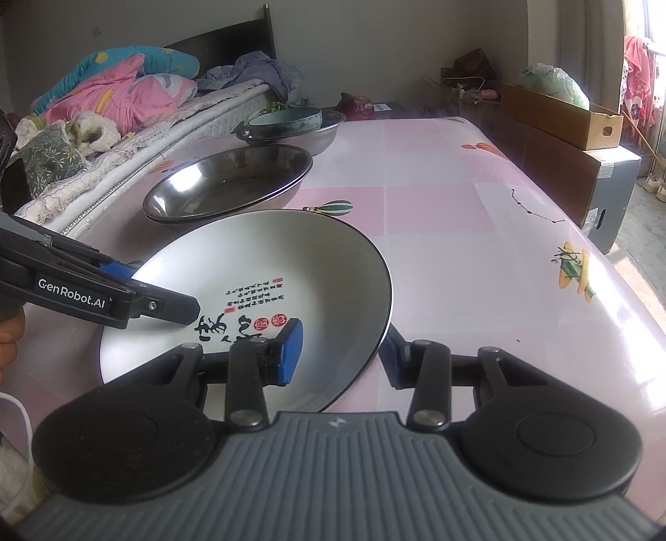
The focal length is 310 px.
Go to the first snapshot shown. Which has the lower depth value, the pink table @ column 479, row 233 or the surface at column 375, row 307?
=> That would be the surface at column 375, row 307.
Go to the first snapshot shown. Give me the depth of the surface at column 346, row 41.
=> It's 62.7 in away.
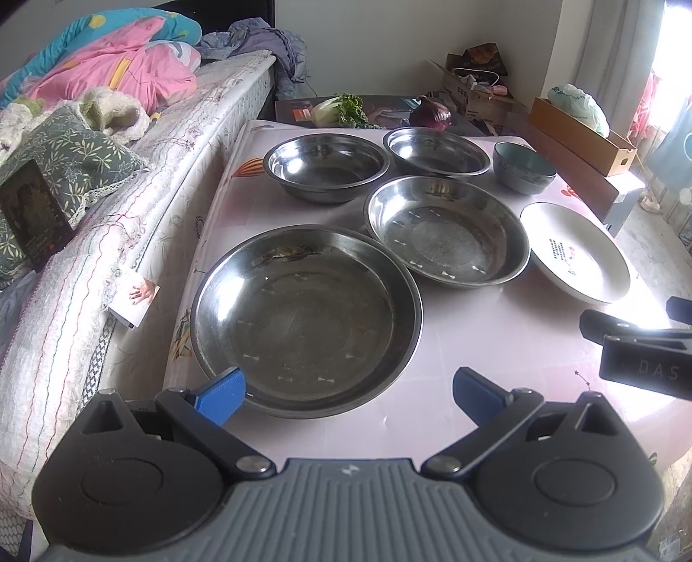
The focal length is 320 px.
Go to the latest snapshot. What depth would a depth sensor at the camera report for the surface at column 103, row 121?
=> Approximately 16.0 in.
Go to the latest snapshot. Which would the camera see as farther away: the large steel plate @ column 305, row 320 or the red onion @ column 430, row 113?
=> The red onion is further away.
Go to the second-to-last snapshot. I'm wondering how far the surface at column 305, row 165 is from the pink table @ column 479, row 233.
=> Best guess: 7.3 in.
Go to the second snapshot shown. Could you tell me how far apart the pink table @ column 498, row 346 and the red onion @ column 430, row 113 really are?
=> ~23.3 in
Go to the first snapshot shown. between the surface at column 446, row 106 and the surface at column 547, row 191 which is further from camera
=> That would be the surface at column 446, row 106.
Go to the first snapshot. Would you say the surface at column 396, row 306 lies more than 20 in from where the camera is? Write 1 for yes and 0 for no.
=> 0
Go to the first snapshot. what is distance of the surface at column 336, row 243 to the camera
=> Maybe 7.3 in.
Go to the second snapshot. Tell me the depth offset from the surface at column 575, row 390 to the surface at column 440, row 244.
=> It's 4.4 in deeper.
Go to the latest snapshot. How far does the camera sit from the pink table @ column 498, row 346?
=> Close to 11.3 in.
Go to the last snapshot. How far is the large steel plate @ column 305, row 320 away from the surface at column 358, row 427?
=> My estimate is 4.3 in.
